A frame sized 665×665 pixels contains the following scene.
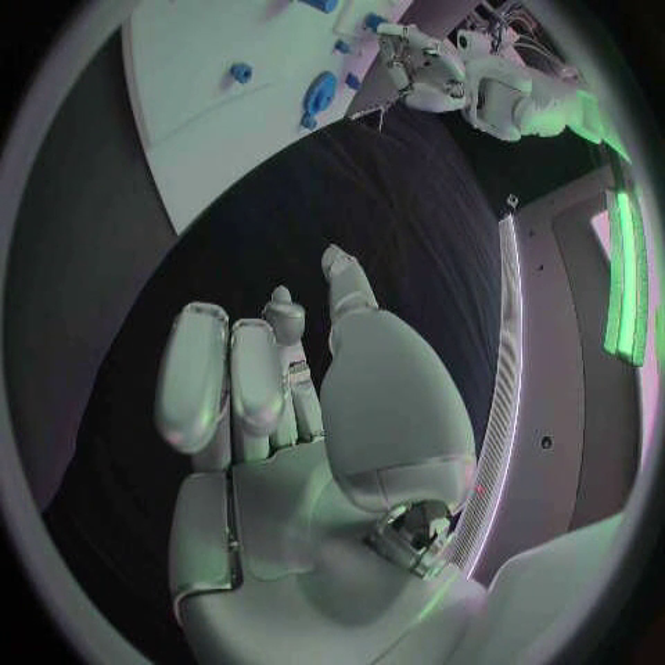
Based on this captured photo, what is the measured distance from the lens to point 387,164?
0.92 m

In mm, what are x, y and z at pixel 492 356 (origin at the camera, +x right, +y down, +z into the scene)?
(1356, 163, 1168)

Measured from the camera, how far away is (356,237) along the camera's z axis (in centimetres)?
72.1

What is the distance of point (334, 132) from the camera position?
77.1cm

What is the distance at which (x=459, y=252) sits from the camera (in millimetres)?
1137

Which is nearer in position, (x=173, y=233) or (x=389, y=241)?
(x=173, y=233)

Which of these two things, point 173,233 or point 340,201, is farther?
point 340,201

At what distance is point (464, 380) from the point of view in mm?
960

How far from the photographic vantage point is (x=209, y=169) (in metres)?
0.15

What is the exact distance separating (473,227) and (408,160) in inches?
36.25

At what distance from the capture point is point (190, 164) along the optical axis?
0.12 m

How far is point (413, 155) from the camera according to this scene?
1113 mm

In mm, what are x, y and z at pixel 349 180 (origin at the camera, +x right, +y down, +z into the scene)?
(102, -560, 749)

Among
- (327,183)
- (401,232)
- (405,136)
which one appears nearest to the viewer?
(327,183)

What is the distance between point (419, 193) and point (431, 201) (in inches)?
5.70

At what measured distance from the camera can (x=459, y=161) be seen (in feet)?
5.50

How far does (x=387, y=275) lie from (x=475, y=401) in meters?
0.96

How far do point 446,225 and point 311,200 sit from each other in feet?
3.54

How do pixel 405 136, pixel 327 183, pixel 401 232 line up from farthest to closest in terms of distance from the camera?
1. pixel 405 136
2. pixel 401 232
3. pixel 327 183

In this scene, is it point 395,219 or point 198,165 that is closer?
point 198,165

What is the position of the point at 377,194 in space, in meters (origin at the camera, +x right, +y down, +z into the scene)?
(0.250, -0.554, 0.821)

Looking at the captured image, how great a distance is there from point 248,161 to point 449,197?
1.74 metres

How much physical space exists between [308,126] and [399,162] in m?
1.12
